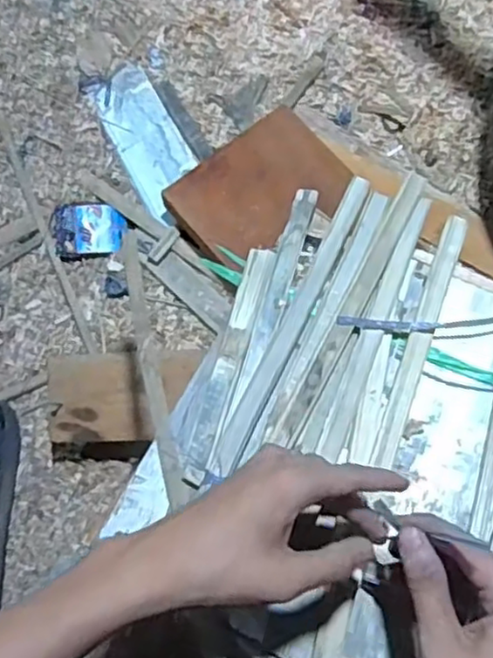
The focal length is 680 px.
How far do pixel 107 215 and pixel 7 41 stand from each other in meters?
0.323

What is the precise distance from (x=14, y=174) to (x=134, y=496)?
1.926 ft

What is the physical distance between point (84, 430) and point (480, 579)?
0.498 meters

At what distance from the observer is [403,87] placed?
91.0 cm

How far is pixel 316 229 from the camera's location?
0.591 metres

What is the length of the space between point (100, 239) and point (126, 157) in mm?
127

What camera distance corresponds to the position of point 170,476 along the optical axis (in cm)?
49.2

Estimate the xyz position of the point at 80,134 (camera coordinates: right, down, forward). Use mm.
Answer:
(-229, -270, 948)

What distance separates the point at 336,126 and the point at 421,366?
50.9 centimetres

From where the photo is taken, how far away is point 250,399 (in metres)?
0.506

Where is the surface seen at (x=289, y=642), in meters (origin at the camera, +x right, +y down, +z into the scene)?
(0.028, 0.204, 0.448)

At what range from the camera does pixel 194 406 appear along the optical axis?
0.514 meters

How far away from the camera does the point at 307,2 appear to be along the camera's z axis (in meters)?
0.968

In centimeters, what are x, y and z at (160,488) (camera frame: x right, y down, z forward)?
(-6.1, 11.3, 49.1)

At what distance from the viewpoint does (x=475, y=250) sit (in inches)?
33.11

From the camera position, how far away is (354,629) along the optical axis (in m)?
0.446

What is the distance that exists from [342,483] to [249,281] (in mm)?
208

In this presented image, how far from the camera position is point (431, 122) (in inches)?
35.41
